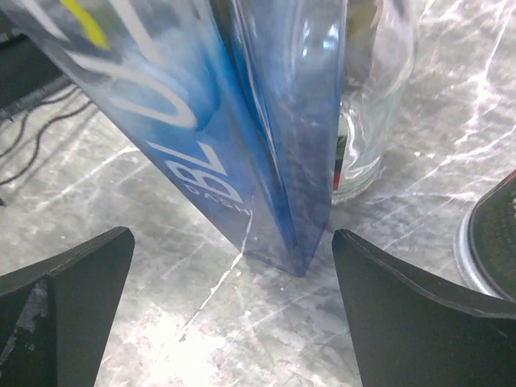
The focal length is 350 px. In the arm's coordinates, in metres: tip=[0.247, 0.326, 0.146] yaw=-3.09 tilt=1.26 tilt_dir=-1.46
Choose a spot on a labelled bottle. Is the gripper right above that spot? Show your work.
Labelled bottle: pixel (515, 246)
Spot straight below the gripper: (272, 281)
Gap right in the picture ≈ 0.134 m
Gap up in the picture ≈ 0.001 m
Picture right, in the arm's axes = (cos(yaw), sin(yaw)) = (cos(-3.09), sin(-3.09)) = (-0.999, -0.052)
Picture up, in the arm's axes = (-sin(yaw), cos(yaw)) = (0.052, -0.999)
Move = gap right × picture right + gap up × picture up = 0.134 × (-0.999, -0.052) + 0.001 × (0.052, -0.999) = (-0.134, -0.008) m
Target = tip + move = (0.247, 0.326) + (-0.134, -0.008) = (0.113, 0.318) m
Length of the move = √((-0.134)² + (-0.008)²) = 0.134 m
Lined up (within 0.02 m)? 0.134 ≥ 0.02, so no
